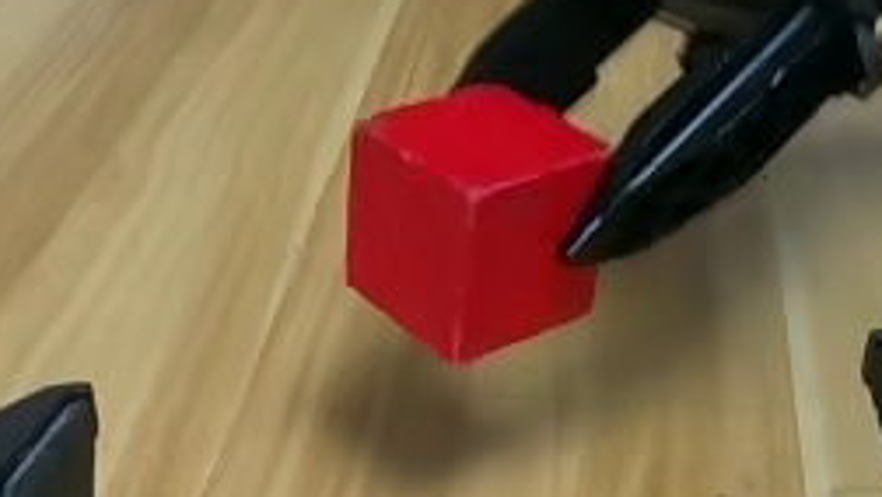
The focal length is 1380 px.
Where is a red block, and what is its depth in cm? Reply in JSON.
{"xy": [467, 187], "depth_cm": 26.6}
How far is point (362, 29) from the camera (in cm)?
54.5
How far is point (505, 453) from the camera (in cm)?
33.4
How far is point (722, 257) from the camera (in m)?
0.398
